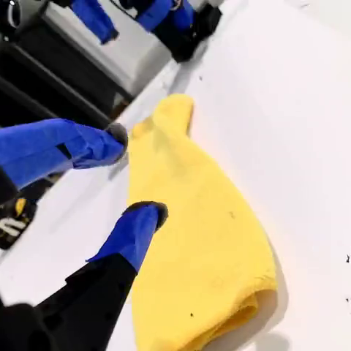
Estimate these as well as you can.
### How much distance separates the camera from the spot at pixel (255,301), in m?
0.179m.

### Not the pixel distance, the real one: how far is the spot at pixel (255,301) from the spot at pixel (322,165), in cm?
9.2cm.

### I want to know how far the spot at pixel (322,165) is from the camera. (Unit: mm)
204mm.

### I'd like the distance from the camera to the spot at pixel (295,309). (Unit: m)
0.168m.

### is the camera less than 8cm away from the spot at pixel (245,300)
No.

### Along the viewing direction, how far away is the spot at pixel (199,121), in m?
0.347m.

